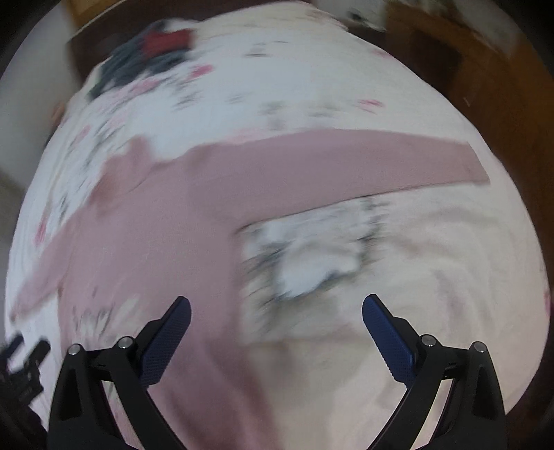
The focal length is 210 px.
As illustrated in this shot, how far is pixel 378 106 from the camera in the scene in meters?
0.321

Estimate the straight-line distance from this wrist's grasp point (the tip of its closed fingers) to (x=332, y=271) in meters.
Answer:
0.112

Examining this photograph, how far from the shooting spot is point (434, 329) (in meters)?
0.178

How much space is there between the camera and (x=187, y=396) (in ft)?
0.615

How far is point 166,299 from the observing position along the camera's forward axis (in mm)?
243

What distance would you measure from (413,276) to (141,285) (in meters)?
0.358

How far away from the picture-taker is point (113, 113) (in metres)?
0.484

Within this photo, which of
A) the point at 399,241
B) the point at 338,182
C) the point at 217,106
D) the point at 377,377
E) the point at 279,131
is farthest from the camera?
the point at 217,106

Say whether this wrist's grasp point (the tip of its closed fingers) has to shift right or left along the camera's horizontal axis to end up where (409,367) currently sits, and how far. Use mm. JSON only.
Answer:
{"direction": "right", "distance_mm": 49}

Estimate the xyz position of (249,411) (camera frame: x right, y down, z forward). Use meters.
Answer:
(-0.031, 0.196, 0.175)

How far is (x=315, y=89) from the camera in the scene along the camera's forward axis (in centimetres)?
35.5

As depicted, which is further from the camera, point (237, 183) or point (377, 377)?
point (237, 183)

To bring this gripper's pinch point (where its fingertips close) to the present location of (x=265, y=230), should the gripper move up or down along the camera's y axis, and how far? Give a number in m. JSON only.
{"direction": "up", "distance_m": 0.043}

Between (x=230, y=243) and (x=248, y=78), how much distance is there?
1.393 ft

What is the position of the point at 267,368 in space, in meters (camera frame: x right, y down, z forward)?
(-0.010, 0.142, 0.194)

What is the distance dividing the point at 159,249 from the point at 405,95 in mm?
578

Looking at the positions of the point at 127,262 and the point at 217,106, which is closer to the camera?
the point at 127,262

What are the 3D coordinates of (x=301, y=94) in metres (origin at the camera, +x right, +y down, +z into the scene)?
(0.049, -0.279, 0.350)

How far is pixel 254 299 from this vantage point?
22.8cm

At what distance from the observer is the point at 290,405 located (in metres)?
0.173

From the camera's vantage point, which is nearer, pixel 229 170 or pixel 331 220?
pixel 331 220

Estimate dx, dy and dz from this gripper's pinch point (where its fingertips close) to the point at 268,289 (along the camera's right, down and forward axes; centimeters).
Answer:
(-0.9, 2.3, 10.0)

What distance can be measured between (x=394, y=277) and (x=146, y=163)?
46.3 cm

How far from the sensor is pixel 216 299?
23.5 centimetres

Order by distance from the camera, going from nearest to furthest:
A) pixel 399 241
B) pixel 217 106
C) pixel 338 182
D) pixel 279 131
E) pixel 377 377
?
1. pixel 377 377
2. pixel 399 241
3. pixel 338 182
4. pixel 279 131
5. pixel 217 106

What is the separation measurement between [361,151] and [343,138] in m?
0.037

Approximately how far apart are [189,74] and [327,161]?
22.70 inches
